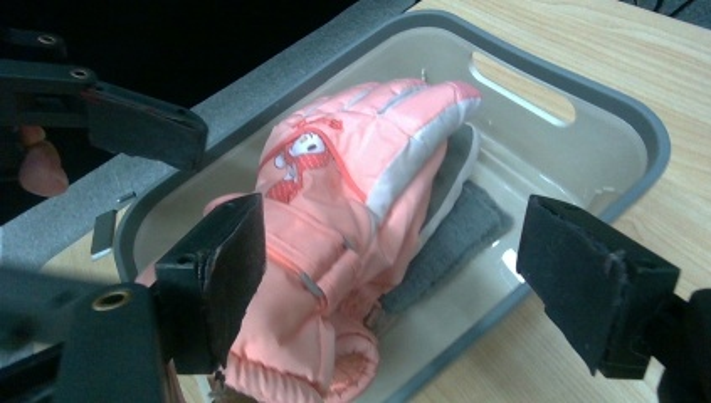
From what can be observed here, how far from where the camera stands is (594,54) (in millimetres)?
311

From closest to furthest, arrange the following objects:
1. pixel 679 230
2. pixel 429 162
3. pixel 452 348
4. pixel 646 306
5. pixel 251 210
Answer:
pixel 646 306
pixel 251 210
pixel 452 348
pixel 429 162
pixel 679 230

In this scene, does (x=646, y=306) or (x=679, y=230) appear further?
(x=679, y=230)

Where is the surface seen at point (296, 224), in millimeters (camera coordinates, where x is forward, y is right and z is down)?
(142, -23, 9)

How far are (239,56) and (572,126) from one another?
44.26 inches

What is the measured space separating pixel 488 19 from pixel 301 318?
36.3 centimetres

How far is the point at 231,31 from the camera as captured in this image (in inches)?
41.45

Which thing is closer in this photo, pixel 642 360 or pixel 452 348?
pixel 642 360

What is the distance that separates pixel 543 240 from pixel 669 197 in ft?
0.713

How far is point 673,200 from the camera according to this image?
0.768ft

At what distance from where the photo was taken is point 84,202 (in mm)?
1192

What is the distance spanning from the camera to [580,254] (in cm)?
7.6

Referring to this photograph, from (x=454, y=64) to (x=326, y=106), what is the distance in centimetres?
11.9

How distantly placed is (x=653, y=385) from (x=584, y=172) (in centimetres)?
12.1

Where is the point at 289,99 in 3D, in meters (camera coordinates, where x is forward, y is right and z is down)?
(0.252, -0.045, -0.070)

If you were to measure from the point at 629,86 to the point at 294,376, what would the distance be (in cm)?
32.6

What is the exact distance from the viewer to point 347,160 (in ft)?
0.564

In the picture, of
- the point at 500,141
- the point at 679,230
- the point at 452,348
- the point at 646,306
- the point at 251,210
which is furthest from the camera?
the point at 500,141

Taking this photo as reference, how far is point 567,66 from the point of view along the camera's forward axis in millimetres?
312

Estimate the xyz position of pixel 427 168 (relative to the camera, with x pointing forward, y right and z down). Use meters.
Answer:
(0.183, 0.036, -0.016)

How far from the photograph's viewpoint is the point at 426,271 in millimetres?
226

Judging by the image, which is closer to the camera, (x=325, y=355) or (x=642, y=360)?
(x=642, y=360)

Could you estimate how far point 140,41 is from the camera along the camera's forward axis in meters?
0.926
